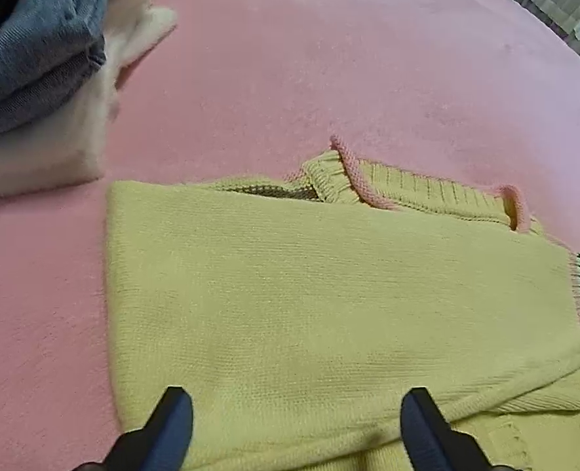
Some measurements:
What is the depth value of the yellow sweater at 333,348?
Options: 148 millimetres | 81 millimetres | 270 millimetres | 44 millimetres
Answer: 148 millimetres
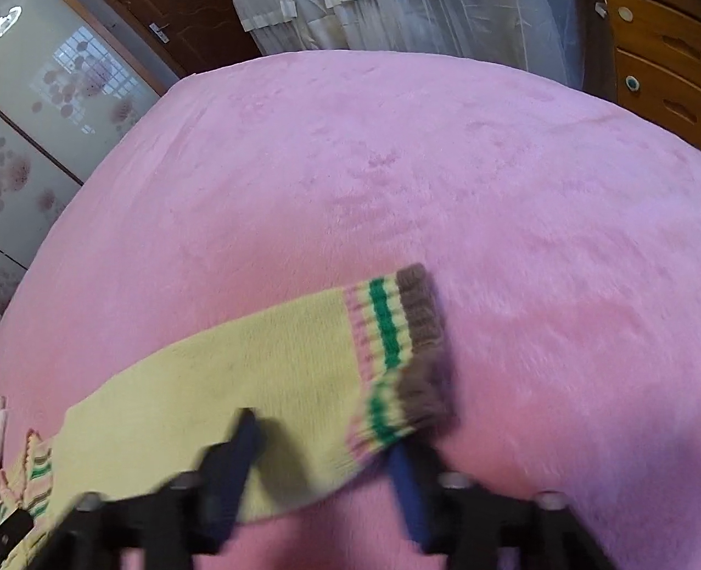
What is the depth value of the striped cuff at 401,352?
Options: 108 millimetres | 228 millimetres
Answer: 108 millimetres
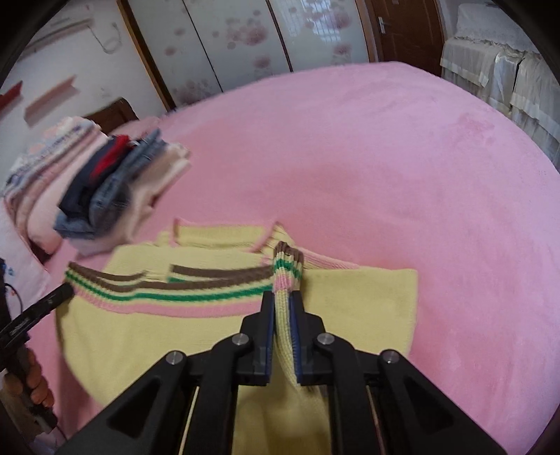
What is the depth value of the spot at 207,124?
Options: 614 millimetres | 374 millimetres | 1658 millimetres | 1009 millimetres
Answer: 614 millimetres
